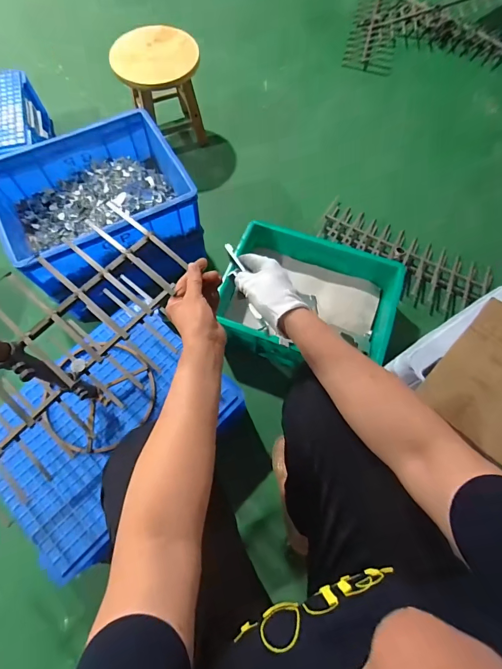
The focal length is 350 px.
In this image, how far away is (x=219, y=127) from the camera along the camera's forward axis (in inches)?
68.72

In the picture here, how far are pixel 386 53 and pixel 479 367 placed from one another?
1214 millimetres

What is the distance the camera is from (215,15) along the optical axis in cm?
148.6

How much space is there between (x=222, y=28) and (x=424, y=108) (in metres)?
0.949

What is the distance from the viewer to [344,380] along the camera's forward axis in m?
0.399

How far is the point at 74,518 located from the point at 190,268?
515 mm

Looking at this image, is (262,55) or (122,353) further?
(262,55)

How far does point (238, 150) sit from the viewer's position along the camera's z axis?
1.727m

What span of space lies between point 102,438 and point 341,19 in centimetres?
183.5

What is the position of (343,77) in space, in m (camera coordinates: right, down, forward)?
(0.355, -0.986, 1.324)

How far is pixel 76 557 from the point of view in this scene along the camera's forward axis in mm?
609

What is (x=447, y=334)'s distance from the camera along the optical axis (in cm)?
62.5

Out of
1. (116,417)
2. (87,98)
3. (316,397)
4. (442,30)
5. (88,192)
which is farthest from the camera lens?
(87,98)

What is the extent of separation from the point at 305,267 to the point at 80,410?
0.633m

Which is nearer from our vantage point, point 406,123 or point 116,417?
point 116,417

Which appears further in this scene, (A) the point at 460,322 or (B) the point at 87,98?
(B) the point at 87,98

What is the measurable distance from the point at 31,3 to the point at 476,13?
5.349 ft

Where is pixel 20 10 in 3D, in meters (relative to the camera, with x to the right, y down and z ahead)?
(-0.888, -1.248, 1.330)

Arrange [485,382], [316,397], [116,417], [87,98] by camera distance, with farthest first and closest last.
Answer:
[87,98] → [116,417] → [485,382] → [316,397]

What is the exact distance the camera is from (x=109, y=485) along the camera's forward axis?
42.9 cm

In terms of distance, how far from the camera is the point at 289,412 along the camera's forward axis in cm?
49.7

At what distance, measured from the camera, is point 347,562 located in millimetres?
403

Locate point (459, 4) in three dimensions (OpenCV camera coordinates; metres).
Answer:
(0.704, -1.113, 1.167)
